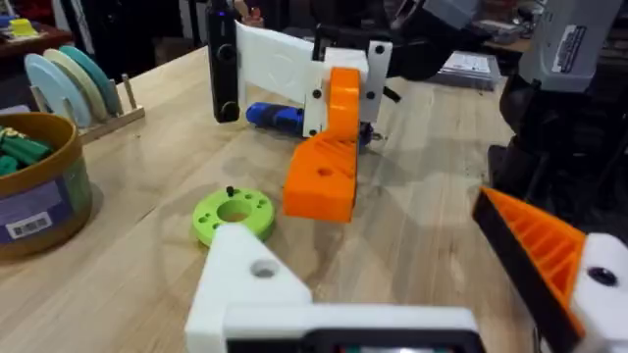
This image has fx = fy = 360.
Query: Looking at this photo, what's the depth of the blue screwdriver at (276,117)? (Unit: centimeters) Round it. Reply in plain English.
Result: The estimated depth of the blue screwdriver at (276,117) from the camera is 56 cm.
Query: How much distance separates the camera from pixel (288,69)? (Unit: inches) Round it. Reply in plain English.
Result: Pixel (288,69) sits 13 in from the camera.
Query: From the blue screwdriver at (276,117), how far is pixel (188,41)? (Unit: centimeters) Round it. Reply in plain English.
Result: Measured point to point, the blue screwdriver at (276,117) and pixel (188,41) are 201 cm apart.
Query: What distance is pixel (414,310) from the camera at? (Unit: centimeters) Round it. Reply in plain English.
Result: Looking through the camera, pixel (414,310) is about 11 cm away.
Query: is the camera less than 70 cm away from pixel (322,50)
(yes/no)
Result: yes
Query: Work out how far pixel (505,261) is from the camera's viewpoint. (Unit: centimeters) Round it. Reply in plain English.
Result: The range from the camera to pixel (505,261) is 19 cm.
